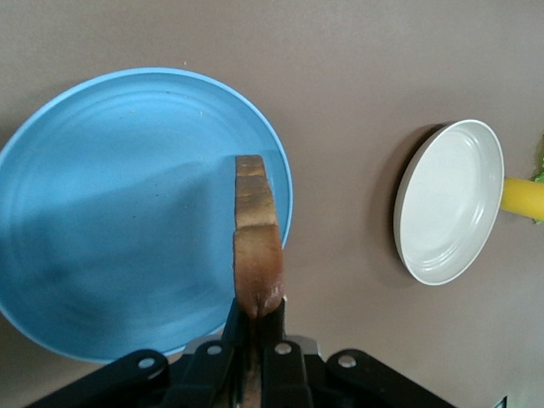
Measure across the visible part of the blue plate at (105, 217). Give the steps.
Physical size ≈ 19.8 cm
Edges: (34, 340), (226, 86)
Size in the image = √((226 - 34)² + (340 - 86)²) = 318 px
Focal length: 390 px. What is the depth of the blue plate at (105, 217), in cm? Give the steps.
Depth = focal length × physical size / size in the image = 390 × 19.8 / 318 = 24.3 cm
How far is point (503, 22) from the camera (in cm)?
46.5
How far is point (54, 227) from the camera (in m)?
0.232
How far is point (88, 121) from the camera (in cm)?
22.9
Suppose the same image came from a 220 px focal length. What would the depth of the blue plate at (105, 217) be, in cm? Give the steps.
Depth = focal length × physical size / size in the image = 220 × 19.8 / 318 = 13.7 cm
